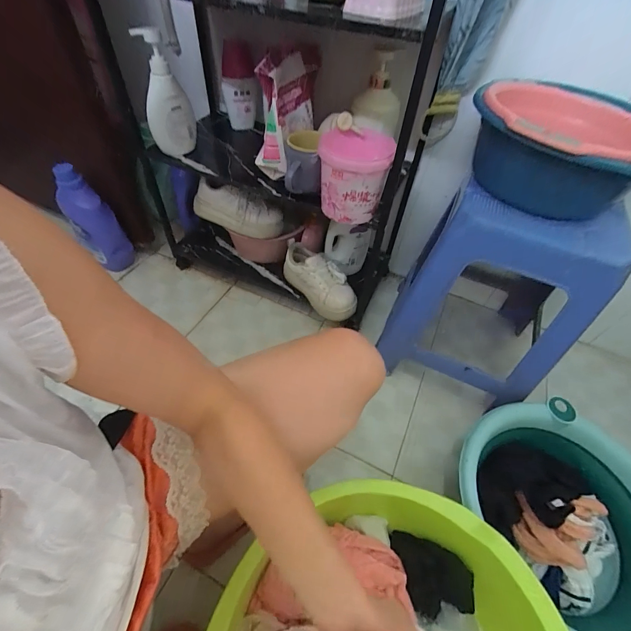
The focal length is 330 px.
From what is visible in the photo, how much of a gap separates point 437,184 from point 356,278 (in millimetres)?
323

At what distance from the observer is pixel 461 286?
100.7 centimetres

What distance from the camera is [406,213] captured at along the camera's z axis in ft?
3.171

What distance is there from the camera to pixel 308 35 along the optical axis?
0.514 m

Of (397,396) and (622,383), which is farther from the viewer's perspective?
(622,383)

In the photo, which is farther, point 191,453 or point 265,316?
point 265,316

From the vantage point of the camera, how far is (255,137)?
2.884 feet

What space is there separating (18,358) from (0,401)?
0.023 metres

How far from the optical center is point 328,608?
29.7 cm

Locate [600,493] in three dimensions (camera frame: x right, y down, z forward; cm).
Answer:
(50.7, 31.7, 58.7)

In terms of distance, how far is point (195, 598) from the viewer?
1.781 feet

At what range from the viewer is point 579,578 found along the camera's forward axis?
1.718 ft

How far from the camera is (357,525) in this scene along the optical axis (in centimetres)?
55.0

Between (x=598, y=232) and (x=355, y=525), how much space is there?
0.618 m

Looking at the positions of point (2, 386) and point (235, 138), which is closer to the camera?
point (2, 386)

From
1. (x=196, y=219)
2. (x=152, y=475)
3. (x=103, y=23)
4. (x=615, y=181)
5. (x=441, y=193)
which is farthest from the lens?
(x=196, y=219)

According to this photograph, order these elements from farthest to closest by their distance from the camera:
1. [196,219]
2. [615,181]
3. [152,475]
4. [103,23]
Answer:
[196,219], [103,23], [615,181], [152,475]

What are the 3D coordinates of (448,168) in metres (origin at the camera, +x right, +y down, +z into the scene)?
(0.319, -0.353, 0.794)

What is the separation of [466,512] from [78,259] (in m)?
0.584

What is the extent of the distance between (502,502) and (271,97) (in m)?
0.836

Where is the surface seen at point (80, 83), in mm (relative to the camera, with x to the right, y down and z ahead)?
(-500, -494, 705)

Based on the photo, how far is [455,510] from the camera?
1.648 feet

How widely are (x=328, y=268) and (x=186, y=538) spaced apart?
604 mm
